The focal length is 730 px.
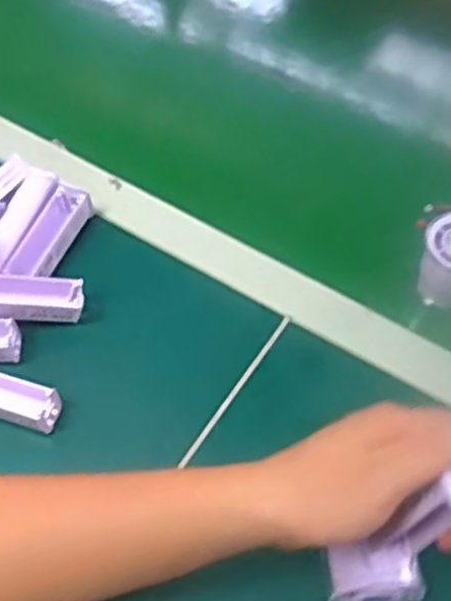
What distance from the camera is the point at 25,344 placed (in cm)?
55.6

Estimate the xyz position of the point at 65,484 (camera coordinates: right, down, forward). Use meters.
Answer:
(-0.089, 0.103, 0.391)

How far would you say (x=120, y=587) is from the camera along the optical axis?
1.267 ft

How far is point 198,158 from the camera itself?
234.8cm

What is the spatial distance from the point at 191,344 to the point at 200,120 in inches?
74.22

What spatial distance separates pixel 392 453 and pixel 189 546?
117mm

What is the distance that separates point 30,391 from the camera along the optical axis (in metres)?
0.505

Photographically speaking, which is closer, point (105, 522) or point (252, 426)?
point (105, 522)

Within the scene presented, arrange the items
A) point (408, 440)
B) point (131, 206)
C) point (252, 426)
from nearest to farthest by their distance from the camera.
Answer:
point (408, 440) → point (252, 426) → point (131, 206)

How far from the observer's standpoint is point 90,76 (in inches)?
90.57

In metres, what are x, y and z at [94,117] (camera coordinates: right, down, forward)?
(-0.419, -0.573, 2.355)

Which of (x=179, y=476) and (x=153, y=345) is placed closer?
(x=179, y=476)

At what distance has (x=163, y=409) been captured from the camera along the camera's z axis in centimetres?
52.9

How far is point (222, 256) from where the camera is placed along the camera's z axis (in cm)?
62.0

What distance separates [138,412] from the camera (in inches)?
20.78

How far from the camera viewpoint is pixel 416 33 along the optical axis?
239.6cm

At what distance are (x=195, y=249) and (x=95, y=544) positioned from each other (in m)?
0.305

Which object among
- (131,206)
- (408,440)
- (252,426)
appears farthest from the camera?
(131,206)

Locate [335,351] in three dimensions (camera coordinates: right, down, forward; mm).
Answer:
(84, 41, 557)

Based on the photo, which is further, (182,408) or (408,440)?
(182,408)

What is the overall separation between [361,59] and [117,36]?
823 mm

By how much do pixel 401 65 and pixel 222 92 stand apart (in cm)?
62.6
